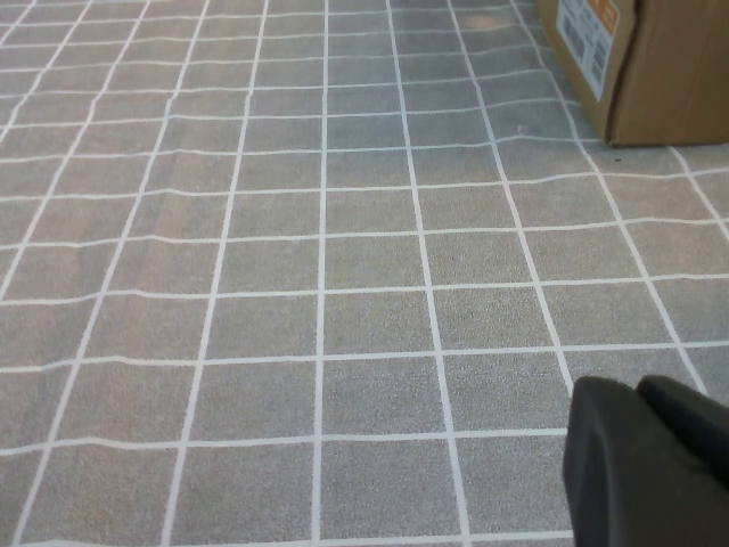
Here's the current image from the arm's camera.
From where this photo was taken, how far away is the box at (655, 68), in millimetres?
Roughly 352 mm.
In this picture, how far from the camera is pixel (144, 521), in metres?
Maybe 0.231 m.
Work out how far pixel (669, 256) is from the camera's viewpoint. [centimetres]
It's 32.0 cm away.
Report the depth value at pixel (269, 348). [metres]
About 0.285 m.
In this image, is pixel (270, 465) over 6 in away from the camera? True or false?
true
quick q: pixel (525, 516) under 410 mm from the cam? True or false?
true
